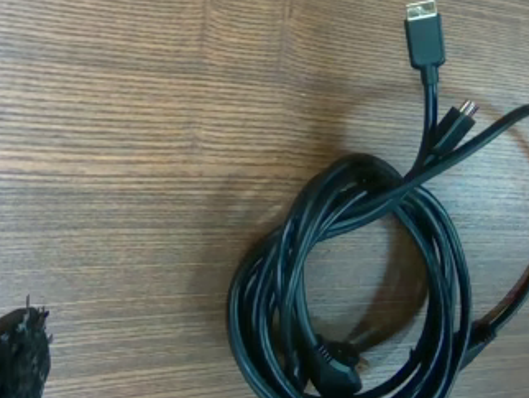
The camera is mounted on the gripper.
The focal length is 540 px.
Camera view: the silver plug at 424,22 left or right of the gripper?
right

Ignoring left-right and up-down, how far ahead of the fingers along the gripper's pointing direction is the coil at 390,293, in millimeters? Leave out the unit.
152

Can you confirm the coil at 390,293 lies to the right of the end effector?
yes

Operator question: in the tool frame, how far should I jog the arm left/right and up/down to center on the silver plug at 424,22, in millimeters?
right: 48, up: 24

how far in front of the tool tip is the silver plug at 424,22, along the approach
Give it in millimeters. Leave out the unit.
151

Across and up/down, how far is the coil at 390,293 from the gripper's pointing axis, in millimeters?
right: 44, down: 119

